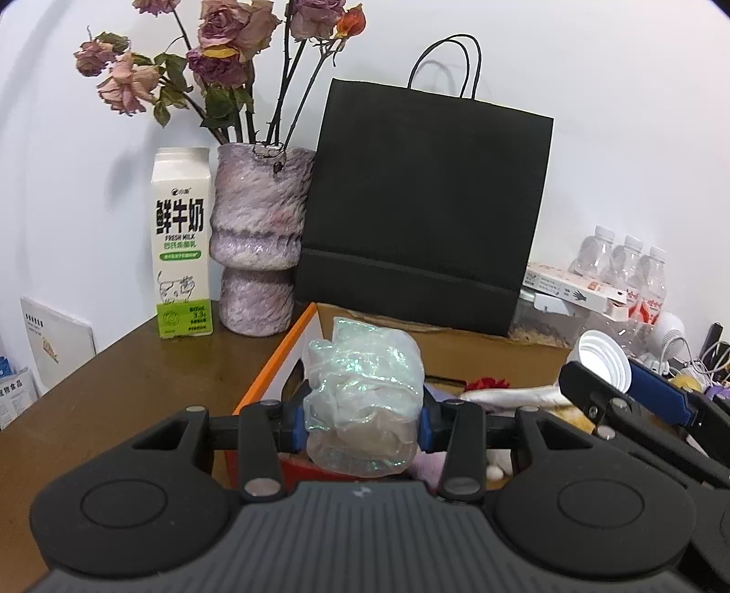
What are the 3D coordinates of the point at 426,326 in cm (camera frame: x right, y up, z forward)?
(7.2, -2.5, 37.3)

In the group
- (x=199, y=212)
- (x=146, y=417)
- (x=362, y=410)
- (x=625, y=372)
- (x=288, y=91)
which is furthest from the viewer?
(x=288, y=91)

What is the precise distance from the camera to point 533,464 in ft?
0.206

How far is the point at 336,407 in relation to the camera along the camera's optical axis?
111 millimetres

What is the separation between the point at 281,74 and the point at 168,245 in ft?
0.978

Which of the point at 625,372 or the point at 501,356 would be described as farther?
the point at 501,356

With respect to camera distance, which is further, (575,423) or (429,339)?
(429,339)

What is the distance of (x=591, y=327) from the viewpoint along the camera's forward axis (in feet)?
1.386

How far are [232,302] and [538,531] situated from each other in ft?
1.396

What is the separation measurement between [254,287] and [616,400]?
1.274ft

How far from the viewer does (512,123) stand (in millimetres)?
300

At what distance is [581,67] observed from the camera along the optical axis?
1.114ft

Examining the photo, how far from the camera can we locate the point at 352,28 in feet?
0.664

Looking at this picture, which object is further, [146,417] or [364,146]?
[364,146]

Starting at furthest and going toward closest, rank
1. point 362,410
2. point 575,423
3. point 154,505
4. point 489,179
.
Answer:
point 489,179
point 575,423
point 362,410
point 154,505

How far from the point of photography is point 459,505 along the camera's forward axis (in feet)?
0.181

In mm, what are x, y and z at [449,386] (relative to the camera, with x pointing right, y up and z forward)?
(102, -96, 382)

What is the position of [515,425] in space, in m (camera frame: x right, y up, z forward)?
(0.047, -0.037, 0.093)

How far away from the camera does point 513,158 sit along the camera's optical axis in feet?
1.020

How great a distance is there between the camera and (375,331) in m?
0.135

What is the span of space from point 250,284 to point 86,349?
2.086 ft

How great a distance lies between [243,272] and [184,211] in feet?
0.347
